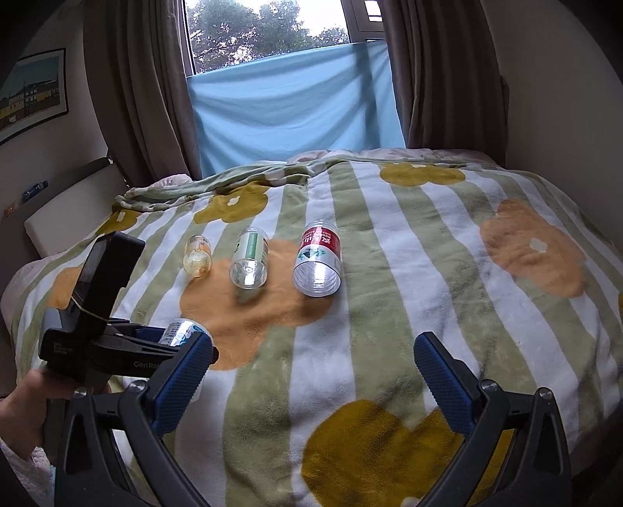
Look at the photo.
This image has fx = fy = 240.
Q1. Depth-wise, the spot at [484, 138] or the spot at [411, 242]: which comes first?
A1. the spot at [411, 242]

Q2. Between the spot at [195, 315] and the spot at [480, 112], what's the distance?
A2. about 139.2 cm

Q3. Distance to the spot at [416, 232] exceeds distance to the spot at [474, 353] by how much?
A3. about 19.7 cm

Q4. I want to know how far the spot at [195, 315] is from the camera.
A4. about 34.1 cm

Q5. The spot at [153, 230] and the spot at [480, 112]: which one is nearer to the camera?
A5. the spot at [153, 230]

